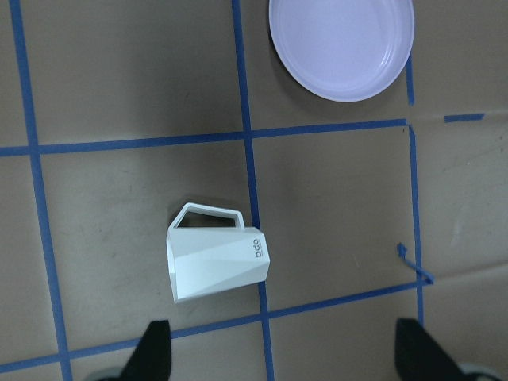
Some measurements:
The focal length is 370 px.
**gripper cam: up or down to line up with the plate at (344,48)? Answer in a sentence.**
The gripper should go up.

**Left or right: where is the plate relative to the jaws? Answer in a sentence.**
I'm going with right.

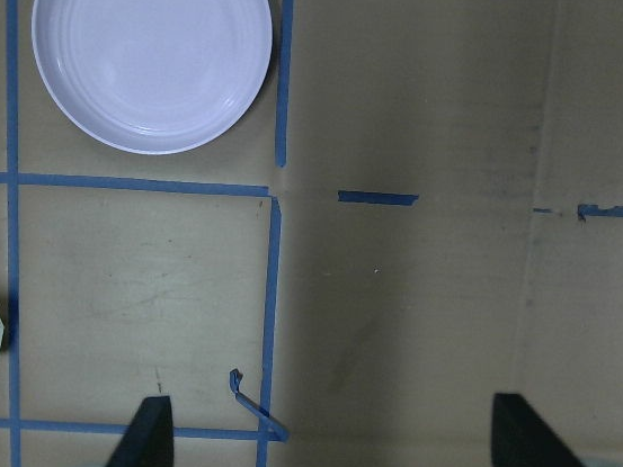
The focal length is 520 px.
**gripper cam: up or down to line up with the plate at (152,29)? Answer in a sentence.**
The gripper should go up.

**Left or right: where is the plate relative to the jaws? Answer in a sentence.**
I'm going with left.

